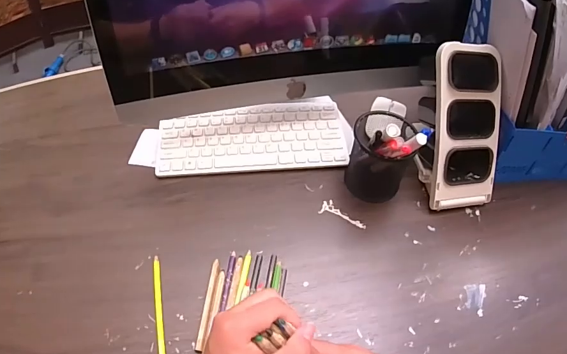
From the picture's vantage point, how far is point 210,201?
524mm

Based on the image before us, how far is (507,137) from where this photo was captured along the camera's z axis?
50.2cm

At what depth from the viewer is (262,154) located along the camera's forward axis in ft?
1.838

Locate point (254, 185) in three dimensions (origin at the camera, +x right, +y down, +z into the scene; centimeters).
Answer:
(-4.1, 1.1, 54.4)

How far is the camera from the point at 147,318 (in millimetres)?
418

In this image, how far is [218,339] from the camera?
282 millimetres

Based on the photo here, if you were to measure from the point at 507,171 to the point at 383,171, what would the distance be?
0.739 ft

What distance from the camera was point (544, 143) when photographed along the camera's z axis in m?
0.509

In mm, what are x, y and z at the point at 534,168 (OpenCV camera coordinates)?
(426, -17, 565)

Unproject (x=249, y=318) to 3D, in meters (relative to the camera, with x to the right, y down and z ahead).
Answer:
(-0.026, 0.109, 0.288)

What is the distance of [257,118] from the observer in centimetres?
59.8

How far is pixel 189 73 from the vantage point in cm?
76.7

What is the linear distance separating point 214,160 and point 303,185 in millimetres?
131

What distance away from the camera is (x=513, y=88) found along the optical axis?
465 millimetres

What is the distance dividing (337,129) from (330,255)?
21.0 centimetres
